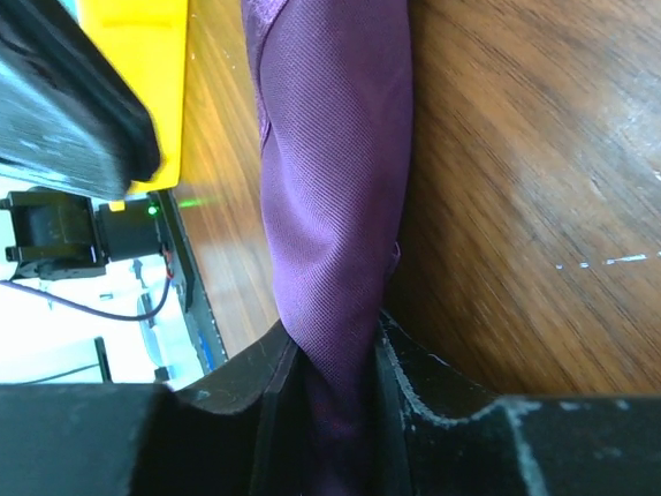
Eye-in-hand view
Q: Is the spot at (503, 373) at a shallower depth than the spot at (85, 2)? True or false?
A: true
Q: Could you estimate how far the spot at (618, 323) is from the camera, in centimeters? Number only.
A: 7.8
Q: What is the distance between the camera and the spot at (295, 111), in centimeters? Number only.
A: 10.0
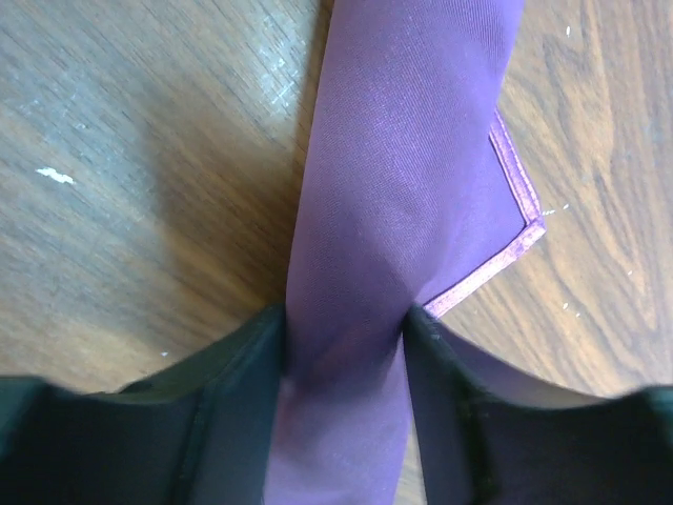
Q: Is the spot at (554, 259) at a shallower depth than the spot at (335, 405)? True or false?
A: false
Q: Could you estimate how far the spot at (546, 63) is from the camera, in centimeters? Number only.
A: 14.3
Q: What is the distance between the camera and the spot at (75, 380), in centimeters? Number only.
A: 14.0
